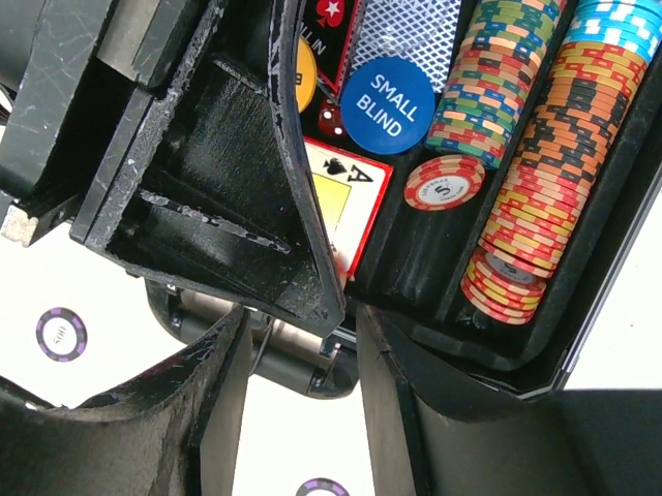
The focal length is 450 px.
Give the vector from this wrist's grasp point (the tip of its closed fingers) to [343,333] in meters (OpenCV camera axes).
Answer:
(0.015, 0.022, 0.081)

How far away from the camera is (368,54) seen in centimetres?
23.4

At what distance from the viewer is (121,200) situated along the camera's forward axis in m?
0.110

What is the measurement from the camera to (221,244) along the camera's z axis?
0.439ft

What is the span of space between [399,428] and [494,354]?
0.560 feet

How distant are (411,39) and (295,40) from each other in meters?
0.141

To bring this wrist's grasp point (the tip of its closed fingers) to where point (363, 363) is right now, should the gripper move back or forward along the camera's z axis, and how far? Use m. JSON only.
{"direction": "back", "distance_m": 0.021}

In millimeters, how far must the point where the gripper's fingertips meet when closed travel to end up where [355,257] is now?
102

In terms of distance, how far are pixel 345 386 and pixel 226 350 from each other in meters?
0.177

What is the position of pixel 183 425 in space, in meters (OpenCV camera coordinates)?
(-0.023, 0.027, 0.067)

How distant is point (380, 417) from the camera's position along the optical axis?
0.322 feet

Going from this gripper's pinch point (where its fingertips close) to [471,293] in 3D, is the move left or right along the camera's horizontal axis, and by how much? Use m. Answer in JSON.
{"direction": "right", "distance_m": 0.080}

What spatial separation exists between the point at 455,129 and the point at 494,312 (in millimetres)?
92

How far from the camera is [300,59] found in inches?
8.93

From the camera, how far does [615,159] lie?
21.7 cm

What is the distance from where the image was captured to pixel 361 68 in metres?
0.229

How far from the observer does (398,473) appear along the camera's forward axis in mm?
79

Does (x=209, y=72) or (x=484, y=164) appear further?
(x=484, y=164)

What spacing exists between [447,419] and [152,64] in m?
0.085

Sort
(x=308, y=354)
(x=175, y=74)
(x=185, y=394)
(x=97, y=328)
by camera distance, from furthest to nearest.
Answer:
1. (x=97, y=328)
2. (x=308, y=354)
3. (x=175, y=74)
4. (x=185, y=394)

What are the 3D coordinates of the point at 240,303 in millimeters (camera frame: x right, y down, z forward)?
(-29, 17, 140)

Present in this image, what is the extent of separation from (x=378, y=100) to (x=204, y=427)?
0.192 meters

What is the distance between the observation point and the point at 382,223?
0.246 meters

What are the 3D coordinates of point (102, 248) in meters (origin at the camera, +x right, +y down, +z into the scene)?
(-0.060, 0.000, 0.116)

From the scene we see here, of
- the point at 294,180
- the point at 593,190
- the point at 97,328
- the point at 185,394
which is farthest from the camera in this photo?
the point at 97,328

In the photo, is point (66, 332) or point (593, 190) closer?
point (593, 190)

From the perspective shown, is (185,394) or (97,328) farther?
(97,328)
